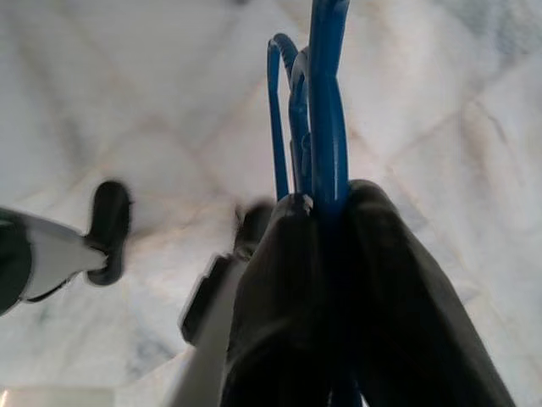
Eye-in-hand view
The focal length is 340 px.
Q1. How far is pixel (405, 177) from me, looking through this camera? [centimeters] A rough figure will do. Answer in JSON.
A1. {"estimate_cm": 64}

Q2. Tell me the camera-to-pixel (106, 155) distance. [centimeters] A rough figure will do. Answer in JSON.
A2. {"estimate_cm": 62}

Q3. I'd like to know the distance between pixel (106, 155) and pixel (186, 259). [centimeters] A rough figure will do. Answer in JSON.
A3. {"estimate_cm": 24}

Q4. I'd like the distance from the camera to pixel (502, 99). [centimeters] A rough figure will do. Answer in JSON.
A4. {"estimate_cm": 63}

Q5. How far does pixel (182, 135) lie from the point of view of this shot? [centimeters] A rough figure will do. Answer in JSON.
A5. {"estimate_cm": 61}

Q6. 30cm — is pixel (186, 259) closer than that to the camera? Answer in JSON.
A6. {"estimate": false}

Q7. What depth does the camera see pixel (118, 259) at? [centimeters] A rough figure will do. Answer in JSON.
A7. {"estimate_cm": 56}

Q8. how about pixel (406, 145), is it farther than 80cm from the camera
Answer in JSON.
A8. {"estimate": false}

